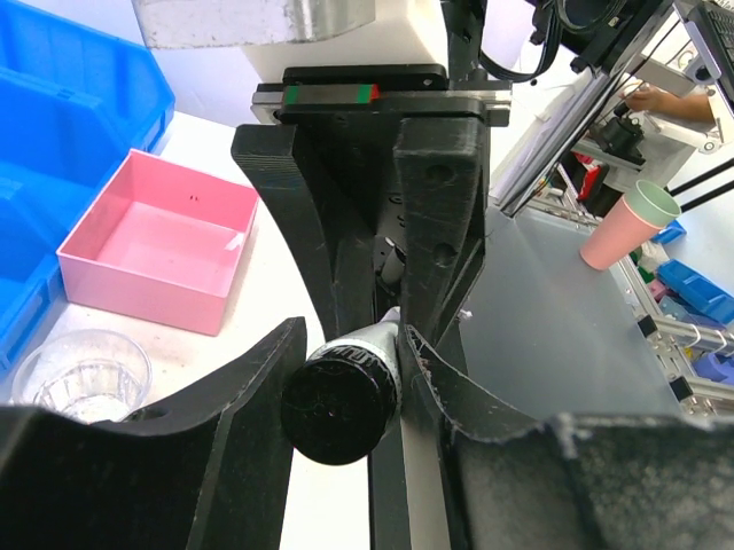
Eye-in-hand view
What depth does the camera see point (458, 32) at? 160 millimeters
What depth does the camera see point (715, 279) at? 2147 millimeters
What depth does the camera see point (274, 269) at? 560 millimeters
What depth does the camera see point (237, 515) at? 76 millimeters
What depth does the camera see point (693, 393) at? 673 millimeters
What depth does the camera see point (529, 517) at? 35 millimeters
